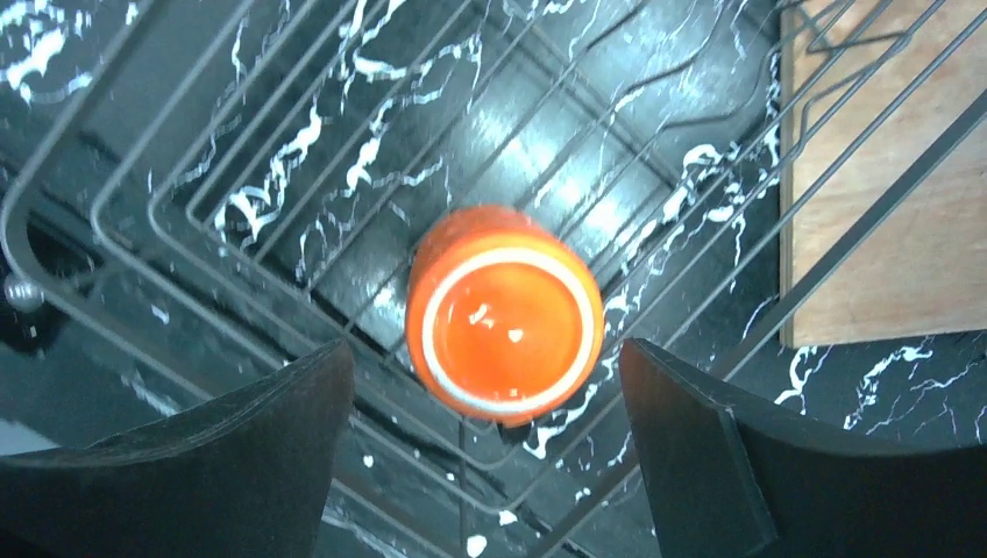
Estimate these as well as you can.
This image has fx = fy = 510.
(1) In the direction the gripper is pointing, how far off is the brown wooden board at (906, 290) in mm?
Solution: approximately 111 mm
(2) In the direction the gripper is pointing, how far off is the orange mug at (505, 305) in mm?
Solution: approximately 35 mm
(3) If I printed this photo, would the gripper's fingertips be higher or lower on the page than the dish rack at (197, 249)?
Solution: lower
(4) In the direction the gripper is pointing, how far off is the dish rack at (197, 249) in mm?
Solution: approximately 120 mm
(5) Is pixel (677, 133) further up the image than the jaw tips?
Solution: yes
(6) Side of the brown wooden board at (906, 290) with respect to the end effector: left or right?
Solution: right
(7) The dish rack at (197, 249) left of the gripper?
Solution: yes
